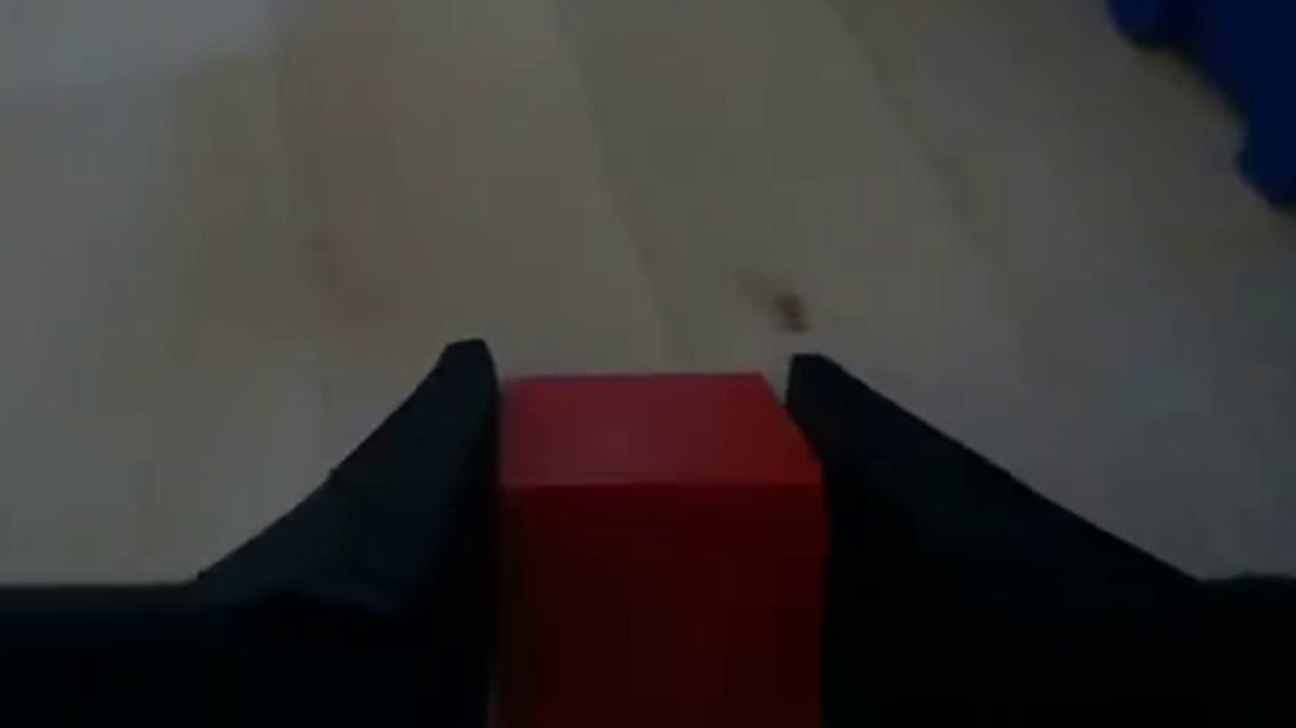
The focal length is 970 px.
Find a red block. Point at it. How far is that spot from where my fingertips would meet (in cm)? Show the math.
Where the fingertips would meet: pixel (635, 401), depth ≈ 10.9 cm
Red block: pixel (664, 506), depth ≈ 8.5 cm
Ahead = object depth - fingertip depth = 8.5 - 10.9 = -2.4 cm
Right of the fingertips ≈ 0.0 cm
Down from the fingertips ≈ 0.5 cm
Distance = sqrt(ahead^2 + right^2 + down^2) = sqrt((-2.4)^2 + 0.0^2 + 0.5^2) = 2.5 cm
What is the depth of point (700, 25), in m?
0.150
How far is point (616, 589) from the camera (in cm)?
8.6
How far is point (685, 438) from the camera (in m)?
0.092
